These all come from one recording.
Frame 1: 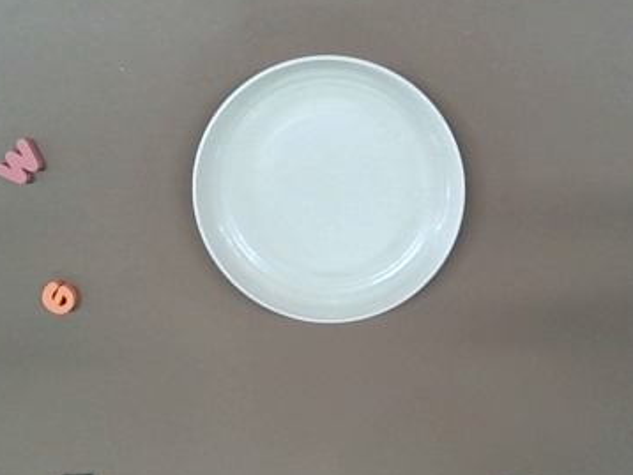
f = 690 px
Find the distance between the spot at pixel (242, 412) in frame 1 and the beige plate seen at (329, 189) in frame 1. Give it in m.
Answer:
About 0.205 metres.
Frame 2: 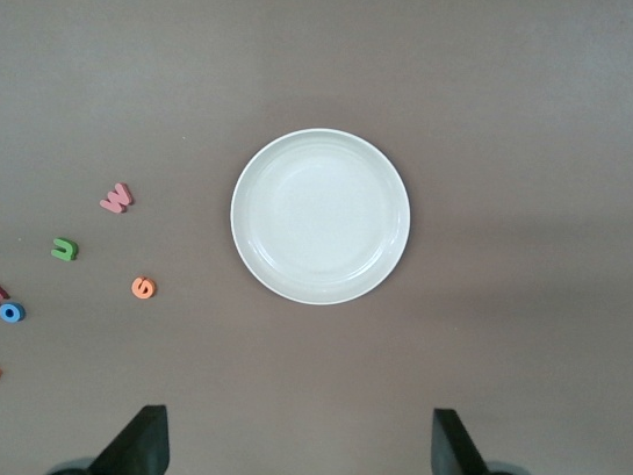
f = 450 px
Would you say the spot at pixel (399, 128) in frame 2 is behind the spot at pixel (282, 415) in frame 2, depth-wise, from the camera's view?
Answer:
No.
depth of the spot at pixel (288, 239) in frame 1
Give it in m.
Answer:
About 0.531 metres.
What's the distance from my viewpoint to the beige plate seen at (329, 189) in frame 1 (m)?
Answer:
About 0.519 metres.
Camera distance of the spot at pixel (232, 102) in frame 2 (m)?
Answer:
About 0.501 metres.
